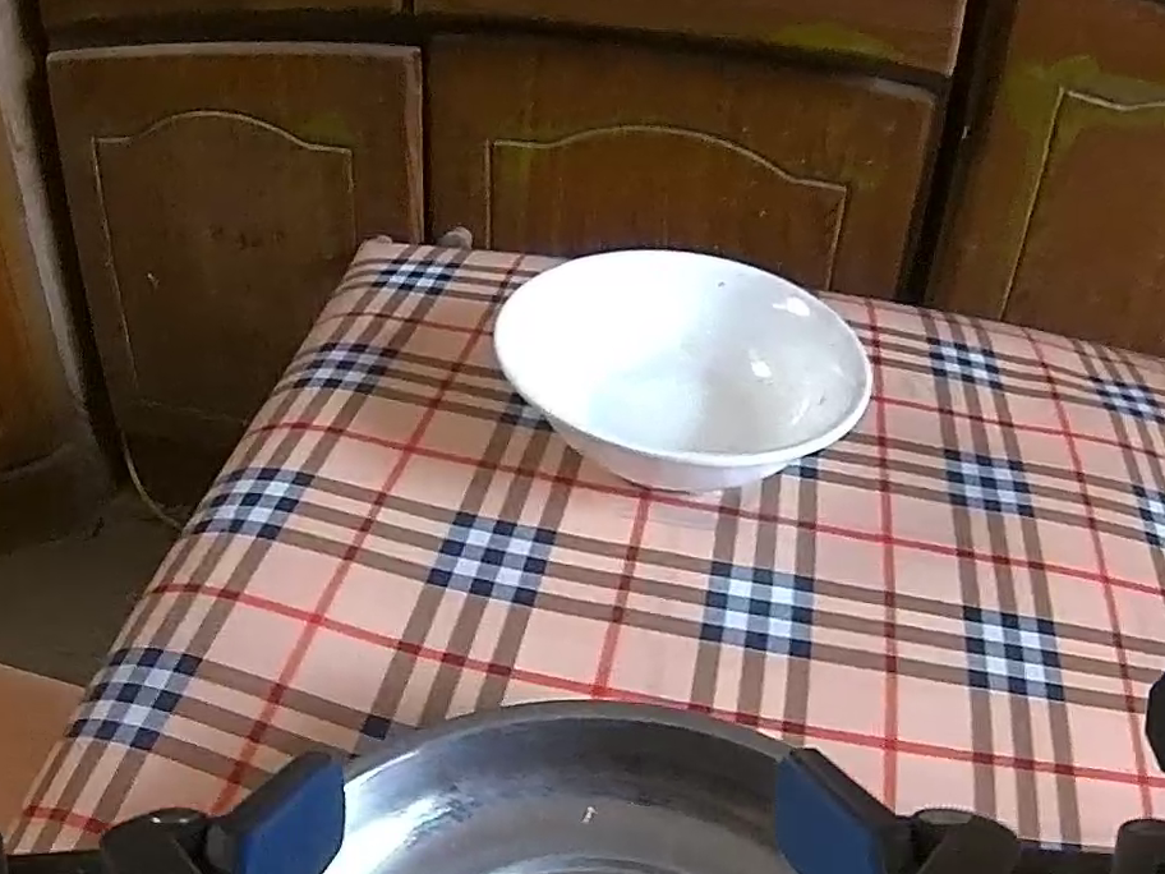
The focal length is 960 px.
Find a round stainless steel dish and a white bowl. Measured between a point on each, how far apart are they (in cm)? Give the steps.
Round stainless steel dish: pixel (537, 869), depth ≈ 26.1 cm
White bowl: pixel (685, 372), depth ≈ 42.0 cm
Offset across the image ≈ 18.1 cm
Depth offset = 42.0 - 26.1 = 15.9 cm
Straight-line distance = √(offset across the image² + depth offset²) = √(18.1² + 15.9²) = 24.1 cm
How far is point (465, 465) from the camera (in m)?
0.390
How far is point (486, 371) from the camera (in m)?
0.441
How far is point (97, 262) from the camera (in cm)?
80.4
